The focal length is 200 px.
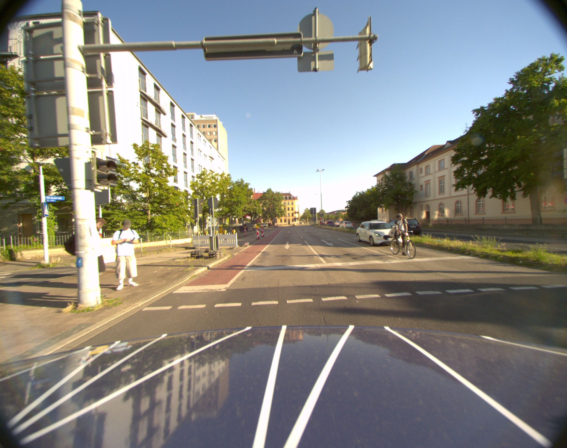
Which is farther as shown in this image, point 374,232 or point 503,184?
point 503,184

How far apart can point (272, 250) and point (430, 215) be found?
124 feet

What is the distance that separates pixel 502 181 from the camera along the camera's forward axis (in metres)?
19.0

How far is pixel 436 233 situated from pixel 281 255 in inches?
733

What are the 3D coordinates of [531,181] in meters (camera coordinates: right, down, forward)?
(21.56, -3.86, 17.36)

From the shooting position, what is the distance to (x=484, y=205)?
27184 millimetres

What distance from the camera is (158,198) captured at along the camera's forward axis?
16920 millimetres

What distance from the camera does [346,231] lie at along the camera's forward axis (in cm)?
2613

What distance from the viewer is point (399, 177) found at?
4121 centimetres

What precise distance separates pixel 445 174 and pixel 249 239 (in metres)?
34.7

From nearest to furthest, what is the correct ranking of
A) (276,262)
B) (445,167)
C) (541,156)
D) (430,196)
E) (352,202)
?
(276,262), (541,156), (445,167), (430,196), (352,202)

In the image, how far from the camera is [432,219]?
37.2 metres

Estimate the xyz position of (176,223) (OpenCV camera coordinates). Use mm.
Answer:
(-10164, -259, 18719)

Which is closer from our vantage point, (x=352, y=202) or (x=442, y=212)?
(x=442, y=212)

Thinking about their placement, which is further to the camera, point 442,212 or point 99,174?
point 442,212

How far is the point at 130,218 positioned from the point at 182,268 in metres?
10.8

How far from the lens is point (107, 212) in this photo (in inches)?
580

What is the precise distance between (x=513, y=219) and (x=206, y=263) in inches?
1333

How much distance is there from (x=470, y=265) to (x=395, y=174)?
3974 cm

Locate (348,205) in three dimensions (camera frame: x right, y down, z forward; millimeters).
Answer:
(23894, -7663, 74605)

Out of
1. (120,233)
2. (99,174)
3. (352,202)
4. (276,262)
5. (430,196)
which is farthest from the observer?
(352,202)

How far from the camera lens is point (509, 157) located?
1649 cm

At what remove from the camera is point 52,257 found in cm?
1189
